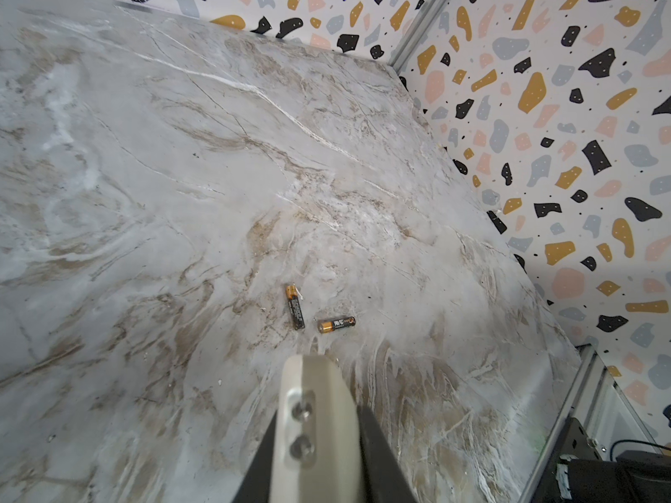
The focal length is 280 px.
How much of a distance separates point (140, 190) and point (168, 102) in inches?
4.77

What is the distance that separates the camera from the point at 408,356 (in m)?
0.335

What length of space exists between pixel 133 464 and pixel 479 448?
35.0 centimetres

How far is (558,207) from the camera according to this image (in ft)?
1.918

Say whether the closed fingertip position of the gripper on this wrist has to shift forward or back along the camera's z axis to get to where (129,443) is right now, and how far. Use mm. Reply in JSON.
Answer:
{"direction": "forward", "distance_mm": 88}

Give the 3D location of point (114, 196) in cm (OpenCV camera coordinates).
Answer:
(-19.8, -4.6, 24.5)

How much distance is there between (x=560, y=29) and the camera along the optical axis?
53.5cm

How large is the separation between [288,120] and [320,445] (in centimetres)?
41.9

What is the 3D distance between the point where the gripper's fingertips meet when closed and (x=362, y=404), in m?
0.210

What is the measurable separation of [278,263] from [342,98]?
0.351m

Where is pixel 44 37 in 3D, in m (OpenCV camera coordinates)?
(-0.294, -0.202, 0.279)

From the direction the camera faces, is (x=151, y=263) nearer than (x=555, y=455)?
Yes

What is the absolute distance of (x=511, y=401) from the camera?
1.288 ft

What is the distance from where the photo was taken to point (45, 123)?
0.795 feet

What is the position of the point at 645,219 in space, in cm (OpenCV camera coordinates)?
(52.1, -5.1, 51.0)

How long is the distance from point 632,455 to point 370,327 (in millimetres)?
308

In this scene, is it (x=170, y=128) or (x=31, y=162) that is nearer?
(x=31, y=162)

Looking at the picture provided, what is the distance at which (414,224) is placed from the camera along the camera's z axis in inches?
18.14

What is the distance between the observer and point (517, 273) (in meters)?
0.559

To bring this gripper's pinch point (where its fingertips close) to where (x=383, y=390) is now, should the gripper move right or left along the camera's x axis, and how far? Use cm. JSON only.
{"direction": "right", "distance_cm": 5.7}

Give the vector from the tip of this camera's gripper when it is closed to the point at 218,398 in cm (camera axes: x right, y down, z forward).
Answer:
(-8.9, 5.6, 12.6)

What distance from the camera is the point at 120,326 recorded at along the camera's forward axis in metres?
0.205

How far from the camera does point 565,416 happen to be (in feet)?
1.427

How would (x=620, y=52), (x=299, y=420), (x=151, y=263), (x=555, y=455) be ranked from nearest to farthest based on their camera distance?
1. (x=299, y=420)
2. (x=151, y=263)
3. (x=555, y=455)
4. (x=620, y=52)

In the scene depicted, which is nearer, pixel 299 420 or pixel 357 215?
pixel 299 420

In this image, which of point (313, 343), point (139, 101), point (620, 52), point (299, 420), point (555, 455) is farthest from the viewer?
point (620, 52)

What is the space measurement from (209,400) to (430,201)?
444 millimetres
